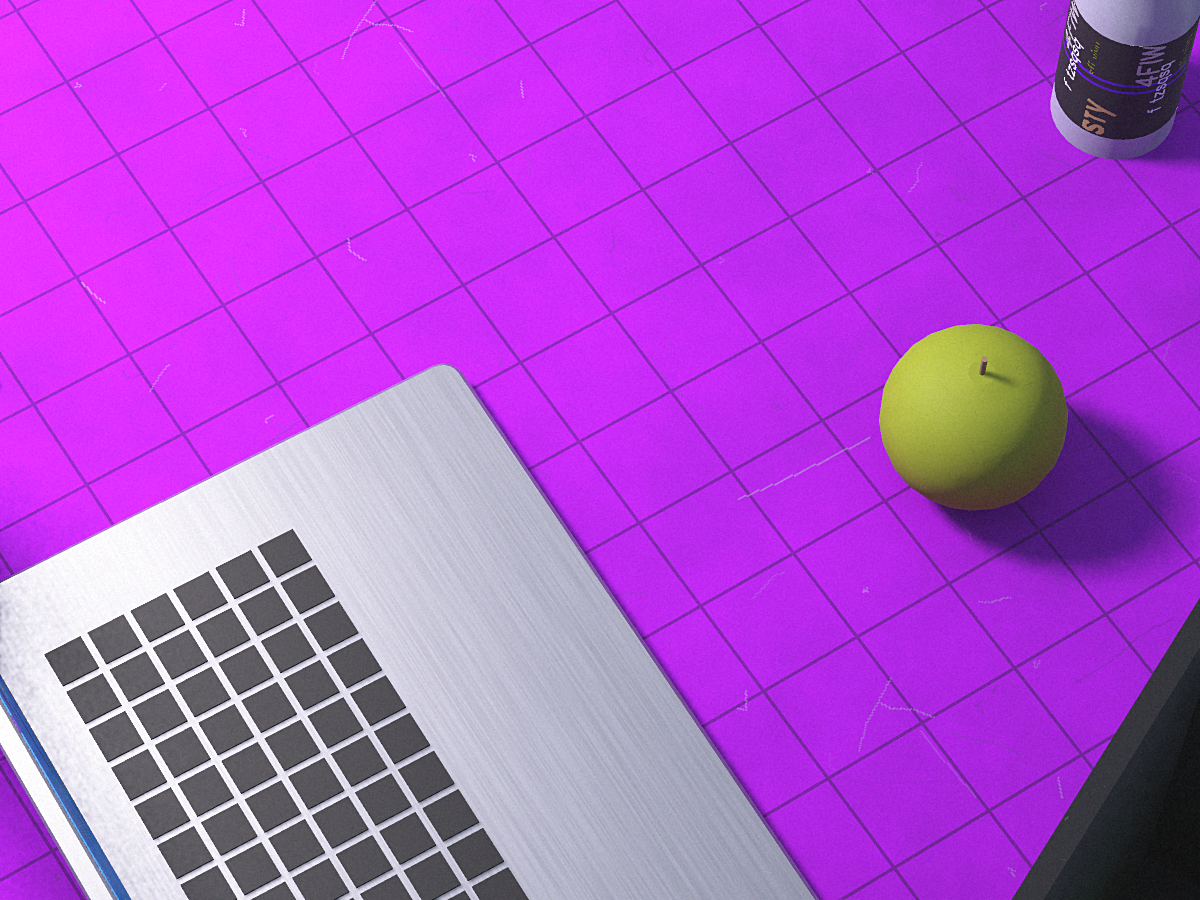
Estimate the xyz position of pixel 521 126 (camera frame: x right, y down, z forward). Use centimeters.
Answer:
(-3.4, -13.9, 166.4)

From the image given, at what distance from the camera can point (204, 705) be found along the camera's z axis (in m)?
1.509

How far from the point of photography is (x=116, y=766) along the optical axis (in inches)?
58.87

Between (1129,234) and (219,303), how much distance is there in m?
0.385

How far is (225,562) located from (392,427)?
0.090m

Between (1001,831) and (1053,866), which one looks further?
(1001,831)

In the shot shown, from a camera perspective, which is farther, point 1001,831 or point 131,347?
point 131,347

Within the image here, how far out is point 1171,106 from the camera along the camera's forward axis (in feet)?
5.388

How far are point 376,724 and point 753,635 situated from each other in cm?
15.6

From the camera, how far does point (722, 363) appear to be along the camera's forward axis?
1606mm

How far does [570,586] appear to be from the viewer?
1539 mm

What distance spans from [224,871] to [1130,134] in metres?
0.501

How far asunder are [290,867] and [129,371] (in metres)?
0.241

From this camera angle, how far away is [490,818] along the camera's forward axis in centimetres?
148.8

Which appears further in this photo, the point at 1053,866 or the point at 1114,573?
the point at 1114,573

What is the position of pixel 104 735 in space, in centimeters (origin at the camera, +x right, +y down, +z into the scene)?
(-19.2, 11.1, 150.2)

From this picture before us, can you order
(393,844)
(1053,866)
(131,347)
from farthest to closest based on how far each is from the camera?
(131,347)
(393,844)
(1053,866)

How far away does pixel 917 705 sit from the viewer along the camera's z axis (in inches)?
60.16

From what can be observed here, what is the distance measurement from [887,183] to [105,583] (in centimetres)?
37.8

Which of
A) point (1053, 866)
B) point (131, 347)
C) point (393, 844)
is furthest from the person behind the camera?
point (131, 347)

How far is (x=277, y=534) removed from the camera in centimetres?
154.9

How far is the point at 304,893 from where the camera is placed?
147.0cm

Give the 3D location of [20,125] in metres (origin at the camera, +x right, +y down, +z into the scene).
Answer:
(-0.249, -0.139, 1.661)
